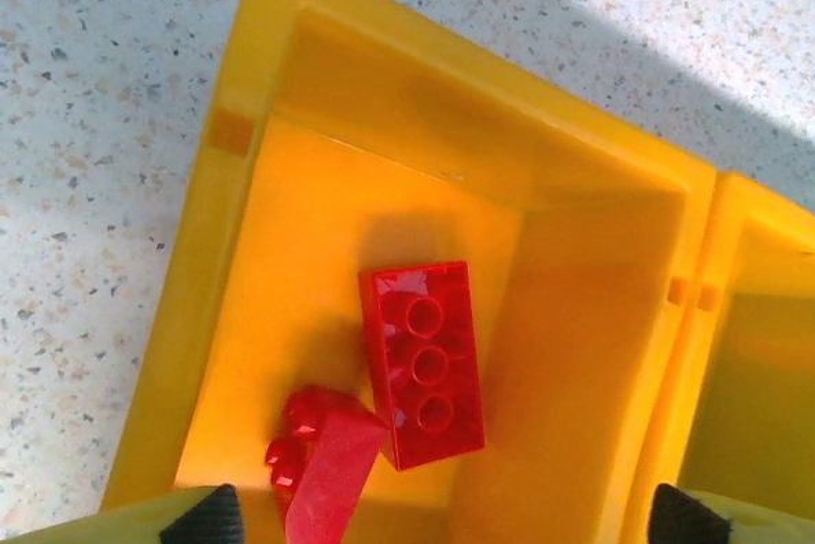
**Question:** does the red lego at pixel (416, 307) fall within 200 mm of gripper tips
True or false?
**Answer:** True

